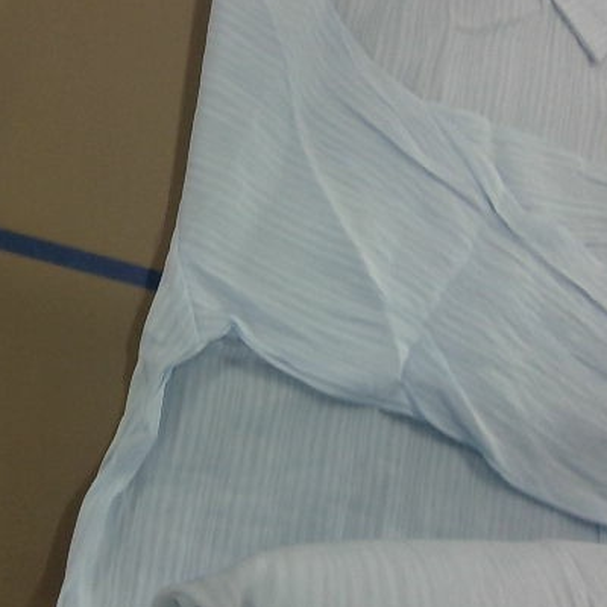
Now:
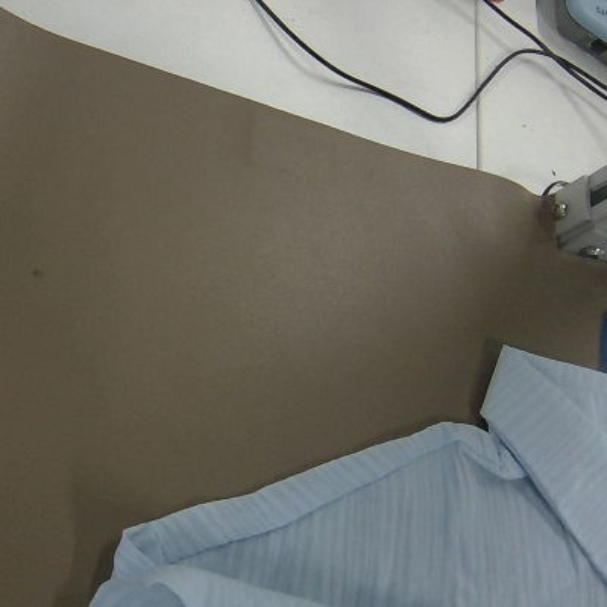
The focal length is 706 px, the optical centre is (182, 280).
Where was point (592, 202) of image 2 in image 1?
out of view
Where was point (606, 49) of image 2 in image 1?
out of view
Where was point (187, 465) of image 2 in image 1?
out of view
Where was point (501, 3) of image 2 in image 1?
out of view
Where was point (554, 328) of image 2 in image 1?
out of view
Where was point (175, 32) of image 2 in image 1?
out of view
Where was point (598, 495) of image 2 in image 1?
out of view
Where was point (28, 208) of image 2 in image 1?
out of view
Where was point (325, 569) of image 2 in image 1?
out of view
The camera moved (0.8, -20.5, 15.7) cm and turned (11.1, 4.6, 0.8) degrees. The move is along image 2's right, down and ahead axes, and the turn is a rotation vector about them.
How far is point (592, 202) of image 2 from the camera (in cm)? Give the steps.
In image 1: out of view, so can't triangulate
Depth by eye ≈ 34.4 cm
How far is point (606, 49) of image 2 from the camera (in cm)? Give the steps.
In image 1: out of view, so can't triangulate
Depth by eye ≈ 59.2 cm
